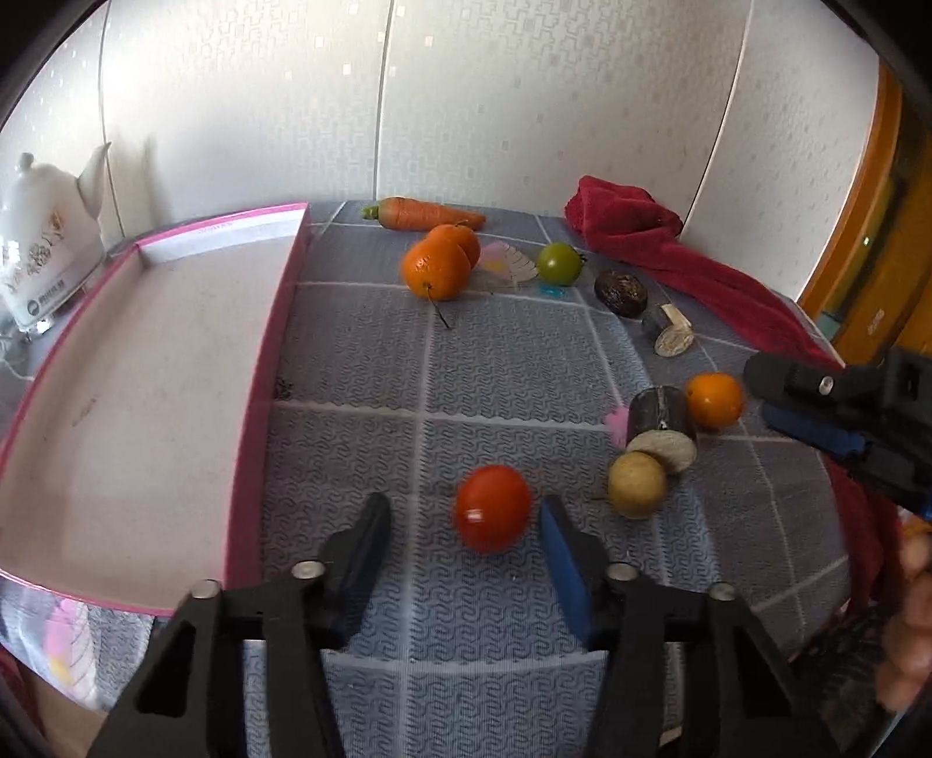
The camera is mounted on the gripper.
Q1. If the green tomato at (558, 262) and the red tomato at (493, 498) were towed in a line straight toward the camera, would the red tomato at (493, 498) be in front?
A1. Yes.

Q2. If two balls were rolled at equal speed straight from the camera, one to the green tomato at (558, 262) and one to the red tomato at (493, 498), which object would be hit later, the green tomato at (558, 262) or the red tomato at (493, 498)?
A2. The green tomato.

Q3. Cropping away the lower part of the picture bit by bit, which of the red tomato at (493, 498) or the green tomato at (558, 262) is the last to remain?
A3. The green tomato.

